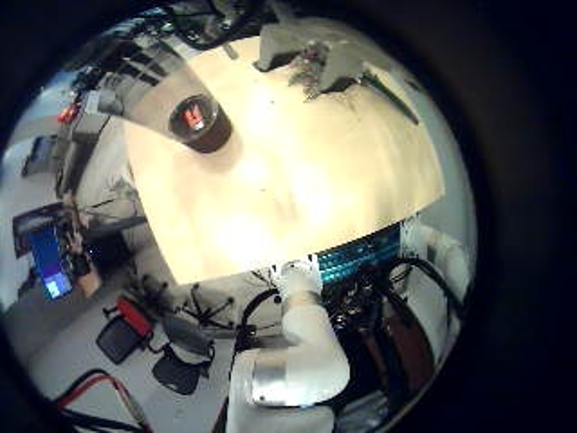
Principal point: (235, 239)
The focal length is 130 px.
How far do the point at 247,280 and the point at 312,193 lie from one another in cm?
113.6

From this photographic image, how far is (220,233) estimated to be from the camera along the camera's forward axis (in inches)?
13.98

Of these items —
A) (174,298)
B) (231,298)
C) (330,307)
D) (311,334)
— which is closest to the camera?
(311,334)

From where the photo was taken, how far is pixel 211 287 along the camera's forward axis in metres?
1.42

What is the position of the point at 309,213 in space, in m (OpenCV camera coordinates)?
(0.172, -0.061, 0.286)

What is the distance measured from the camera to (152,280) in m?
1.64

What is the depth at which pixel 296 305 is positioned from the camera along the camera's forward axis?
0.772ft

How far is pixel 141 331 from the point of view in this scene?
3.930ft

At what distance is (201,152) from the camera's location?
0.956ft

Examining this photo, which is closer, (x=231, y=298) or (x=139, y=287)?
(x=231, y=298)

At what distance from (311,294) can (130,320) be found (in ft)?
6.19

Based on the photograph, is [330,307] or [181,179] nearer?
[181,179]

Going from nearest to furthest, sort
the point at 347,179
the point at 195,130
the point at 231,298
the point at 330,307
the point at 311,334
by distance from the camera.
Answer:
the point at 311,334
the point at 195,130
the point at 347,179
the point at 330,307
the point at 231,298

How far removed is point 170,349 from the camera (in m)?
1.00

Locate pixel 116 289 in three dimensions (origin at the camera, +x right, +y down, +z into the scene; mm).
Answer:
(-1856, 776, 1589)

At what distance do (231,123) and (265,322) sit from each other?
68.44 inches

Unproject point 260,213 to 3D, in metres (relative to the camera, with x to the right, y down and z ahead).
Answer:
(0.060, -0.063, 0.315)

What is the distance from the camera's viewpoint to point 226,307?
4.741 ft

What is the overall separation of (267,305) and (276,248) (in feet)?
4.06

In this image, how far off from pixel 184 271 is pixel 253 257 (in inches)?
9.26

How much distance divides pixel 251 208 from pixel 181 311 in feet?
5.97

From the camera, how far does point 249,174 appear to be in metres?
0.29
